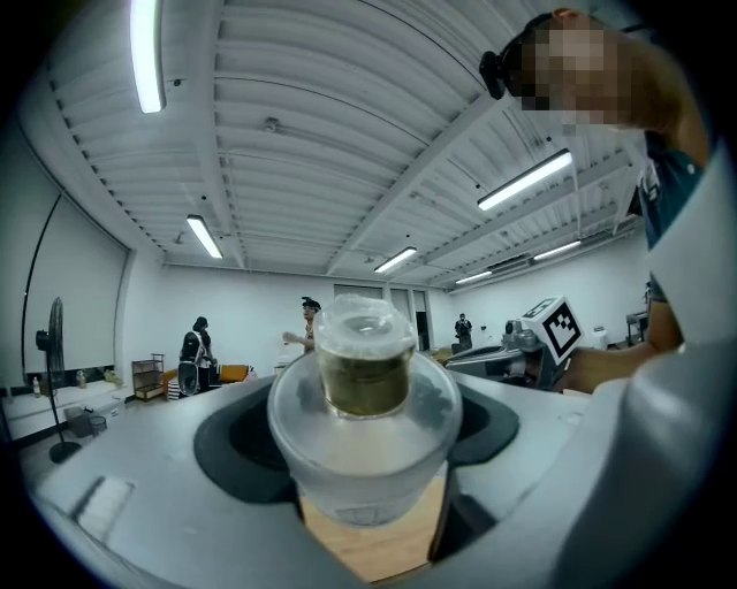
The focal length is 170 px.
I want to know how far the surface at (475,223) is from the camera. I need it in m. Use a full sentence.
The surface at (475,223) appears at a camera distance of 2.701 metres.

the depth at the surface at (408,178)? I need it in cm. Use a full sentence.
The camera is separated from the surface at (408,178) by 163.3 centimetres.

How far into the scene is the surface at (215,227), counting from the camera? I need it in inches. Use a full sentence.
From the lens, the surface at (215,227) is about 85.0 inches away.

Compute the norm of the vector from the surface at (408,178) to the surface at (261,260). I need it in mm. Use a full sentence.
From the surface at (408,178) to the surface at (261,260) it is 3426 millimetres.

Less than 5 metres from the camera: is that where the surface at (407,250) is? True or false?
true

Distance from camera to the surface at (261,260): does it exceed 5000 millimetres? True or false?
false

